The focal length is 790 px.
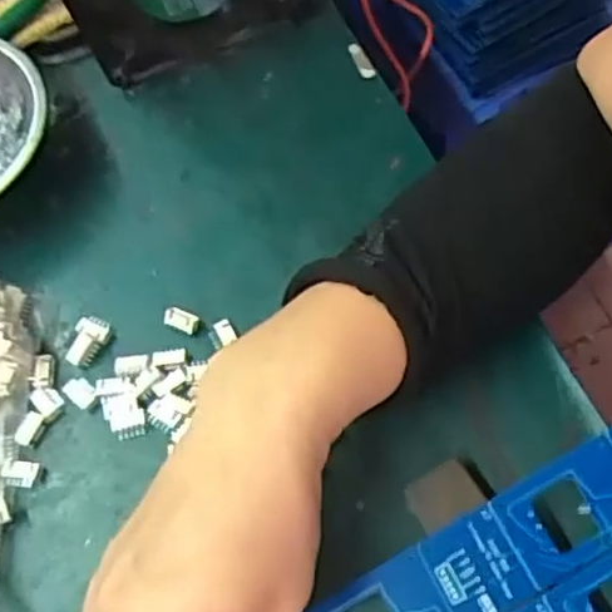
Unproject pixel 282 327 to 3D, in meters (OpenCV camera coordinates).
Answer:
(-0.008, 0.008, 0.302)

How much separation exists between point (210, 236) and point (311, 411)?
0.161 metres

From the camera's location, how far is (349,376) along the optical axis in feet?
0.959

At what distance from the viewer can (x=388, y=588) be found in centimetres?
30.8

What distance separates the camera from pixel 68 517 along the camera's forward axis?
1.179 feet

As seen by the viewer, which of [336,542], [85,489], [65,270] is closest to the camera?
[336,542]

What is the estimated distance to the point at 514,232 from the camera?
0.362 m

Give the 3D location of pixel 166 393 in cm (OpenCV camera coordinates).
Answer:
(-6.3, 4.0, 37.1)

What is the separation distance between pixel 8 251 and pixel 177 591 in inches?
9.35

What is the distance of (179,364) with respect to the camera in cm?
37.6

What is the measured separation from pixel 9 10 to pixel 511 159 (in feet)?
0.999

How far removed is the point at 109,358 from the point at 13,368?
42mm

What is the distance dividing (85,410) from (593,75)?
277mm

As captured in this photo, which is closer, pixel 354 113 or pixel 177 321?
pixel 177 321

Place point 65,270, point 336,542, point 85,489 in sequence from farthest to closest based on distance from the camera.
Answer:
point 65,270, point 85,489, point 336,542

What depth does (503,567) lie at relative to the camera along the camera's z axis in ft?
0.985

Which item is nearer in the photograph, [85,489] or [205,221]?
[85,489]

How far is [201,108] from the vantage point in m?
0.454

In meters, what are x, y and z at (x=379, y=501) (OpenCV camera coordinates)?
(0.032, 0.084, 0.337)

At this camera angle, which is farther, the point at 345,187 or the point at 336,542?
the point at 345,187

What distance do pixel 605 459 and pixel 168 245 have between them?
238 millimetres

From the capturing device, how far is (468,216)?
1.185ft

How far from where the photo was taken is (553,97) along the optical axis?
374 millimetres
